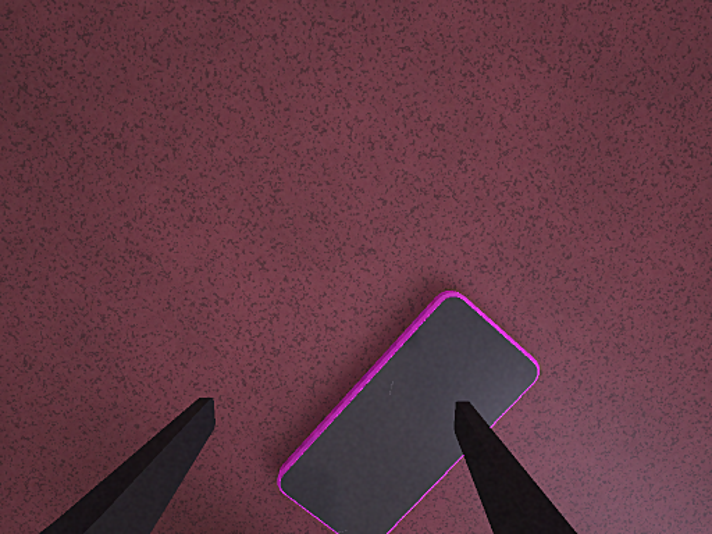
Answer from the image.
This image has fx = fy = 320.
Could you estimate how far the phone near <406, 419> is from the camera? I need it in m. -> 0.174
What's the spatial distance between the point at <437, 277> and the phone near <406, 419>? I need it in m. -> 0.080
How far does the point at <437, 277> lie from the point of view of this shot? I need it in m. -> 0.173
